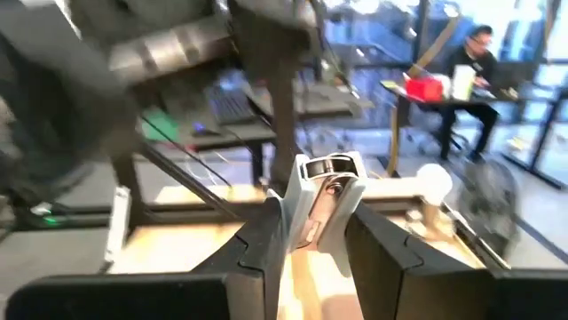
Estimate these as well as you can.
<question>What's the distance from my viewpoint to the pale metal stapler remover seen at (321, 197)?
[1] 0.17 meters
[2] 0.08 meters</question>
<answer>2</answer>
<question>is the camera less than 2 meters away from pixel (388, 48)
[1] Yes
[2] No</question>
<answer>2</answer>
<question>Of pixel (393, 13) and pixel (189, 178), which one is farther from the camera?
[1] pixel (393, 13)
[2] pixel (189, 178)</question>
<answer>1</answer>
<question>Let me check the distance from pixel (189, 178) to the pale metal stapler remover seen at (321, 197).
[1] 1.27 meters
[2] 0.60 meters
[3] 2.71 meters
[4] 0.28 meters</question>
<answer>2</answer>
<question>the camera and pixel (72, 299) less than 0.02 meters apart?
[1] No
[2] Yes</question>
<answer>1</answer>
